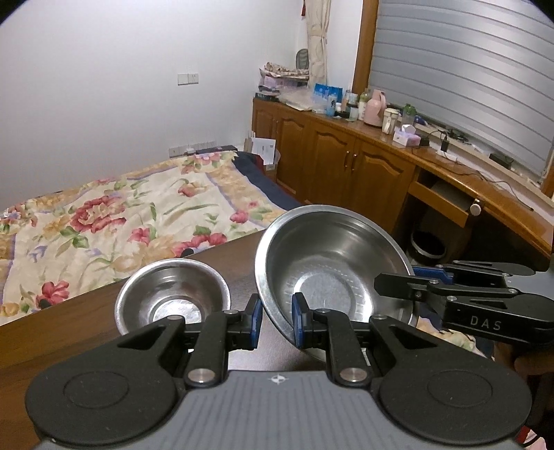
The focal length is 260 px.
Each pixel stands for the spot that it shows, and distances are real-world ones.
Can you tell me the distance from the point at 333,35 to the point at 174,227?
6.128ft

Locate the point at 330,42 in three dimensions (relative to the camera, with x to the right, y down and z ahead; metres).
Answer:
(0.400, -1.558, 1.565)

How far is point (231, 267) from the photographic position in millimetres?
351

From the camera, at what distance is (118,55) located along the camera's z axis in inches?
45.84

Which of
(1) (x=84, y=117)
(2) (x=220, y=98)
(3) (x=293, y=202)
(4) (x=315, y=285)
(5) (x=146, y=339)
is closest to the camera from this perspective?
(5) (x=146, y=339)

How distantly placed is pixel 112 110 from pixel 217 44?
36.84 inches

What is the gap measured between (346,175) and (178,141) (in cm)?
132.9

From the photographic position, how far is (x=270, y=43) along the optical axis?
5.688ft

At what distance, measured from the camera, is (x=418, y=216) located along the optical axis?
1313mm

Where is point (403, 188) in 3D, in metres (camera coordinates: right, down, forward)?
(0.605, -0.243, 1.135)

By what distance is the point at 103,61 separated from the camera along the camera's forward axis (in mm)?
1117

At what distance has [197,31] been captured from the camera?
137.4cm

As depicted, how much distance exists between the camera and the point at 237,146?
2.17 meters

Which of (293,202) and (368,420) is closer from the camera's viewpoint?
(368,420)

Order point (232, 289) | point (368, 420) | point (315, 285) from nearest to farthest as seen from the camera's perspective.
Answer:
point (368, 420) < point (315, 285) < point (232, 289)

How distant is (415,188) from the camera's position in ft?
3.54

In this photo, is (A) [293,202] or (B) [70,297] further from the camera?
(A) [293,202]

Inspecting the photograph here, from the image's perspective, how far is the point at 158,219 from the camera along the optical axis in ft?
2.83

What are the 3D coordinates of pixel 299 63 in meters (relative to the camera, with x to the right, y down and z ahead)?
(0.175, -1.554, 1.895)

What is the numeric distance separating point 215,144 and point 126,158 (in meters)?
0.77

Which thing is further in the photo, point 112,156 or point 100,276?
point 112,156

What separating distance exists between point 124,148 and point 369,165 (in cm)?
170.1

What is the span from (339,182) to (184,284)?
1355 mm
